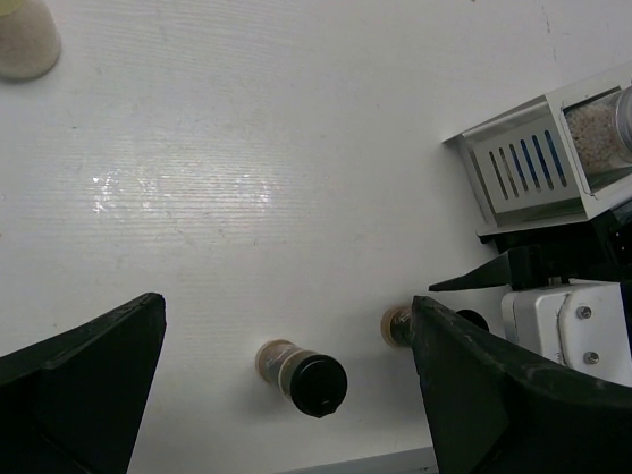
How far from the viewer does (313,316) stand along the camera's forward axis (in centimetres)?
40.7

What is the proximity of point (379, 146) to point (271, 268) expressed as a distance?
16.5 cm

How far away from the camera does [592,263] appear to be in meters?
0.382

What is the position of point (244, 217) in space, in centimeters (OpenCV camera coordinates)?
(-6.3, -1.7, 39.4)

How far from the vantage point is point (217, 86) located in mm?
397

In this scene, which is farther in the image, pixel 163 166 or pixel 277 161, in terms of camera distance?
pixel 277 161

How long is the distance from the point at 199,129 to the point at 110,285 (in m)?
0.151

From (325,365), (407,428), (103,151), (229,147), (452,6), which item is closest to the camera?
(325,365)

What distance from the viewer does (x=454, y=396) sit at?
4.17 inches

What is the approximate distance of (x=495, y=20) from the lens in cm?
52.4

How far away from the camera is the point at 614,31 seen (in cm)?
59.7

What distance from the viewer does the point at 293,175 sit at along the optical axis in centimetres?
41.5

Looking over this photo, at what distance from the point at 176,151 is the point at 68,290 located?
142 millimetres

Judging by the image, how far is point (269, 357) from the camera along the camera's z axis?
35.8 centimetres

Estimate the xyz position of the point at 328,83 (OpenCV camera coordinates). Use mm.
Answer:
(12, -149, 438)

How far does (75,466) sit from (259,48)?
0.395 metres

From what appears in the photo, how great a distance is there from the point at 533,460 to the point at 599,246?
0.359 meters

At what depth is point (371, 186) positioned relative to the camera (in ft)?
1.453

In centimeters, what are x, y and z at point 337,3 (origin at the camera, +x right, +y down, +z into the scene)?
(2.1, -23.2, 45.1)

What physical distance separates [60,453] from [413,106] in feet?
1.482

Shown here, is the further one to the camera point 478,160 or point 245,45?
point 478,160

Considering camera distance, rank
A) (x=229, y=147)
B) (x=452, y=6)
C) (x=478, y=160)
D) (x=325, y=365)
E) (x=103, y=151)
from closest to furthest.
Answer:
(x=325, y=365) < (x=103, y=151) < (x=229, y=147) < (x=478, y=160) < (x=452, y=6)

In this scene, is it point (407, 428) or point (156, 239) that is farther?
point (407, 428)
